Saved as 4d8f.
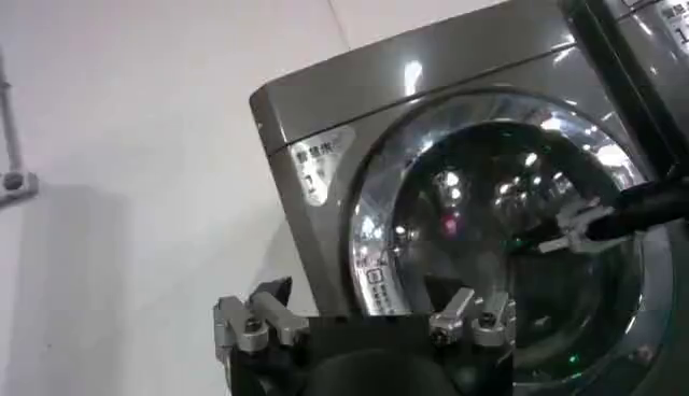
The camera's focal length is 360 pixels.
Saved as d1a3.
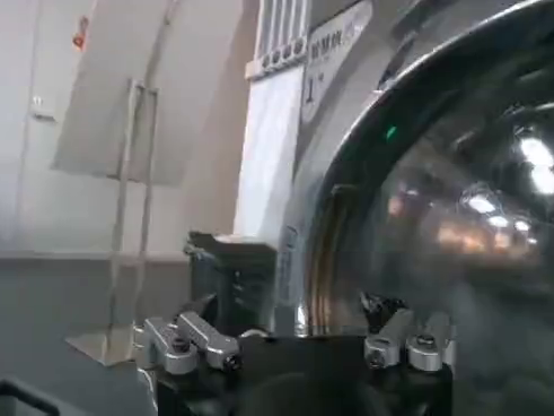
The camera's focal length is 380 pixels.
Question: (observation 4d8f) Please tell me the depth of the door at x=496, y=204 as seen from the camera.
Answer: It's about 669 millimetres away.

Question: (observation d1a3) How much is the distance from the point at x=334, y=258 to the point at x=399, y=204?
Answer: Best guess: 95 millimetres.

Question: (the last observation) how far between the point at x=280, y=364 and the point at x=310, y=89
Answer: My estimate is 428 millimetres.

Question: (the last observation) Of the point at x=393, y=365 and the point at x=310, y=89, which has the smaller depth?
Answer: The point at x=393, y=365 sits closer.

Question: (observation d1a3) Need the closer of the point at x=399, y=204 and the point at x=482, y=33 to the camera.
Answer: Pretty sure it's the point at x=482, y=33.

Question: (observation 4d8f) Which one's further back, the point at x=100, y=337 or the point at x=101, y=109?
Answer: Farther: the point at x=101, y=109

